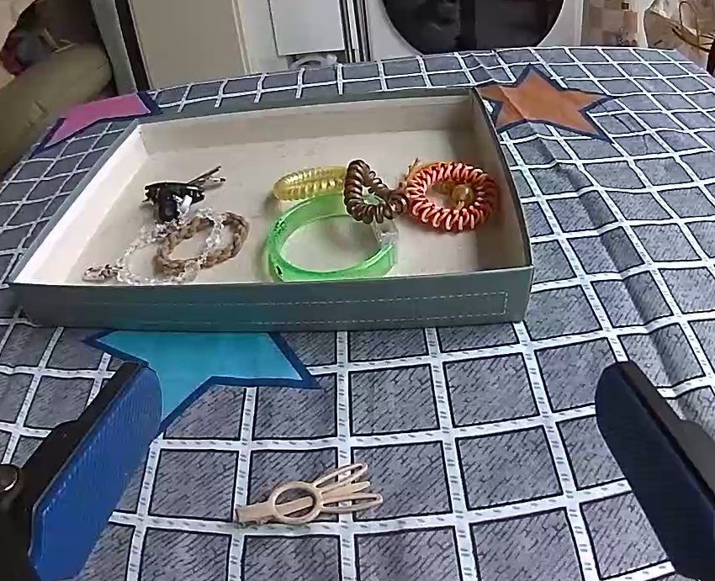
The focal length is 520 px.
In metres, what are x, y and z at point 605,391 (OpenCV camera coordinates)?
(0.052, 0.023, 0.100)

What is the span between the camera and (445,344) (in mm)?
244

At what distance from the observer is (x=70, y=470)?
0.074m

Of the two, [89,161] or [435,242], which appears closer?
[435,242]

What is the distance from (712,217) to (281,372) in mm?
286

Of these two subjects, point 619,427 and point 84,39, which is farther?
point 84,39

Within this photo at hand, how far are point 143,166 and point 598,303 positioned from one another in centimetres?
36.6

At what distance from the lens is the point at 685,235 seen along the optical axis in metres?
0.274

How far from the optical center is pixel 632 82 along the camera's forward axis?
44.1 centimetres

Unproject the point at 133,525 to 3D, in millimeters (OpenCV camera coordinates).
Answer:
(-94, 102, 190)

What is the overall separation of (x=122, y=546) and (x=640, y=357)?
245 millimetres

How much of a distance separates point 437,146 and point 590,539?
29.4cm

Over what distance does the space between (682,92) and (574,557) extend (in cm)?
46.6

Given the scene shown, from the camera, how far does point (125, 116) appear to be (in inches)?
20.05

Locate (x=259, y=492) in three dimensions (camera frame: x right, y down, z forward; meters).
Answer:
(-0.040, 0.084, 0.200)

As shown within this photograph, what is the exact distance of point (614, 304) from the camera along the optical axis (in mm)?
246

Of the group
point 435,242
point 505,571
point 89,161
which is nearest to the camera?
point 505,571

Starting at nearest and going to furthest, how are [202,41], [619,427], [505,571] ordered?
[619,427] < [505,571] < [202,41]

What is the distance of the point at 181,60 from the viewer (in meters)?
1.079

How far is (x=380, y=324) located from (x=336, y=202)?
98 mm

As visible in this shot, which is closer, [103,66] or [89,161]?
[89,161]

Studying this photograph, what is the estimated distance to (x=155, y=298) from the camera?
9.80 inches

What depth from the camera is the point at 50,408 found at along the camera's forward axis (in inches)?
9.30
